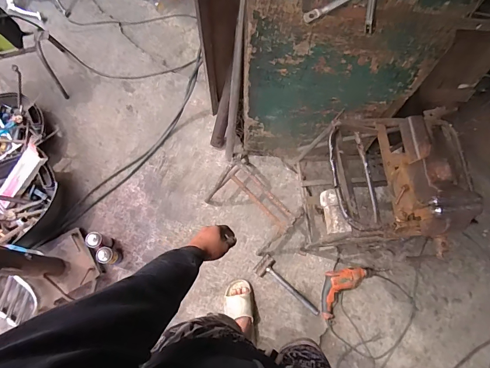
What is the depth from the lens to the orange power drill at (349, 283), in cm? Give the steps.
Edges: (370, 267), (322, 318)
True size parallel to the image plane: about 31.0 cm
Apparent size = sqrt((370 - 322)^2 + (318 - 267)^2) = 70 px
Focal length: about 330 px
Depth = focal length * true size / apparent size = 330 * 31.0 / 70 = 146.1 cm
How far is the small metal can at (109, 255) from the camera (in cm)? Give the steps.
Edges: (95, 254), (122, 258)
True size parallel to the image plane: about 11.8 cm
Apparent size = sqrt((122 - 95)^2 + (258 - 254)^2) = 27 px
Depth = focal length * true size / apparent size = 330 * 11.8 / 27 = 144.2 cm
